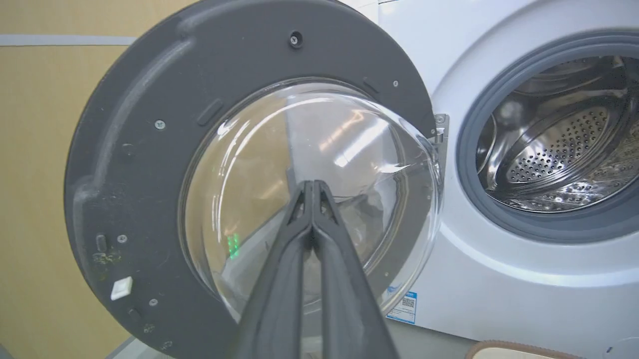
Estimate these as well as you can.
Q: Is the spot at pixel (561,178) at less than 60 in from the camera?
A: yes
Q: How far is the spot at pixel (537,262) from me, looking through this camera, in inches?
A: ~17.4 in
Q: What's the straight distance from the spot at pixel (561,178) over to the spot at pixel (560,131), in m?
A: ~0.125 m
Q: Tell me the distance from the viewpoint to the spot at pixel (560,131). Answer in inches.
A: ~23.9 in
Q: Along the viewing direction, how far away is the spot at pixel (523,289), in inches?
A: ~17.9 in
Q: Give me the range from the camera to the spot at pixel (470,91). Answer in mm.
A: ~394 mm
